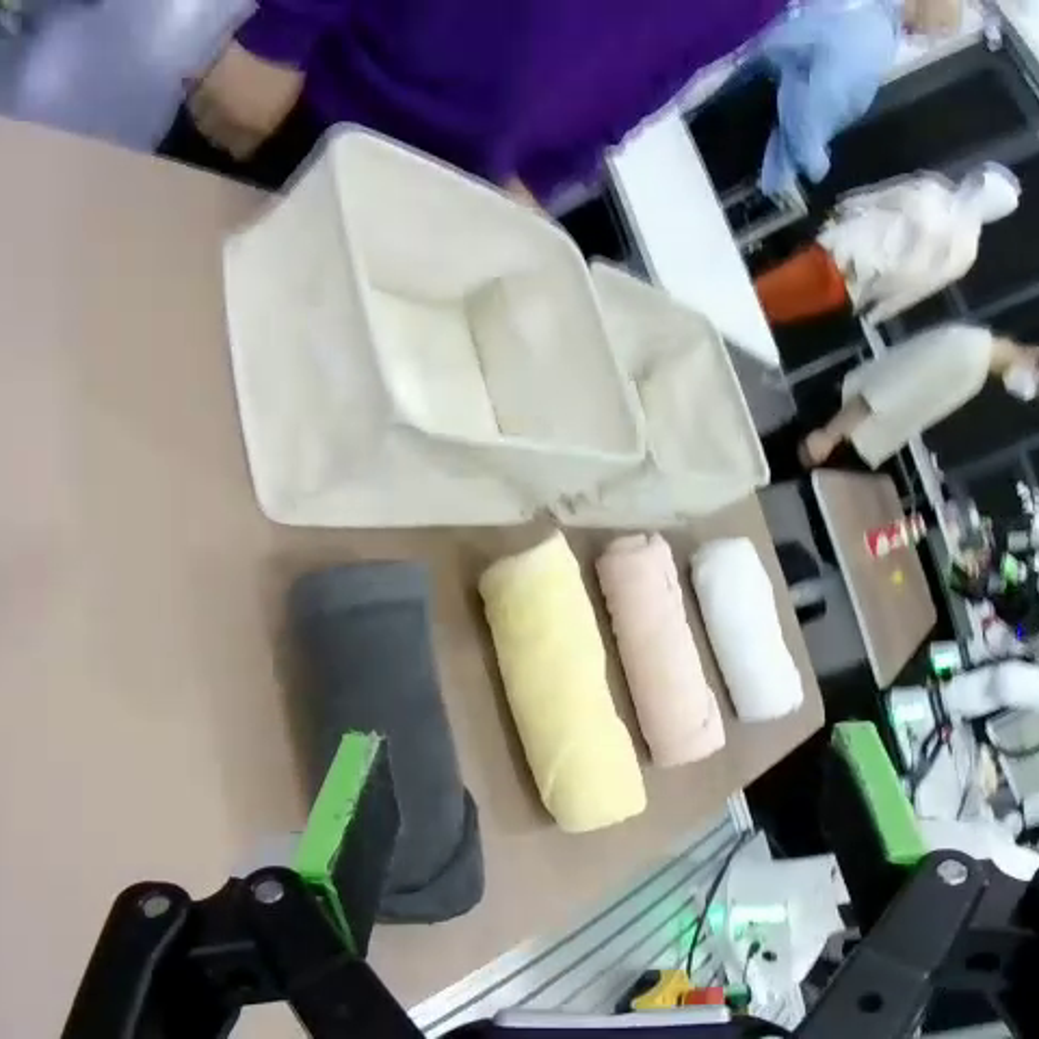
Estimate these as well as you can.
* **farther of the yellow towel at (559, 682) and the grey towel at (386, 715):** yellow towel
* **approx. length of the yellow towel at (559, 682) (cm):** 21.2
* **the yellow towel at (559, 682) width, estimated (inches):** 3.0
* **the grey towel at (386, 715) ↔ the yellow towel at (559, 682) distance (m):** 0.181
